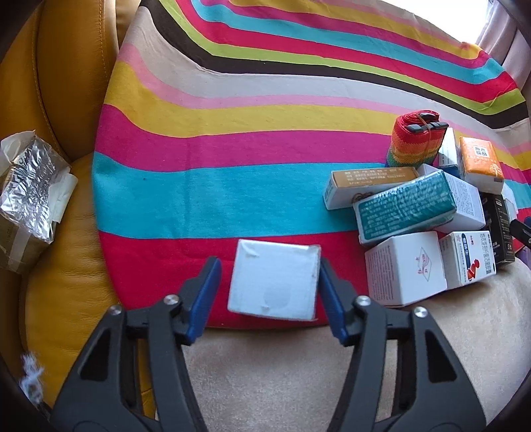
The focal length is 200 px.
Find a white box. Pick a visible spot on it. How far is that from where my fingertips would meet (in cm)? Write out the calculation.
Where the fingertips would meet: at (268, 261), depth: about 13.1 cm
White box: at (275, 280), depth: about 9.9 cm
Forward = object depth - fingertip depth = 9.9 - 13.1 = -3.2 cm
Right of the fingertips: about 0.4 cm
Down from the fingertips: about 0.2 cm
Distance = sqrt(forward^2 + right^2 + down^2) = sqrt((-3.2)^2 + 0.4^2 + 0.2^2) = 3.2 cm
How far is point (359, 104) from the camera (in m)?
0.218
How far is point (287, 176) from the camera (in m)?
0.168
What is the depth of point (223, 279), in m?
0.132
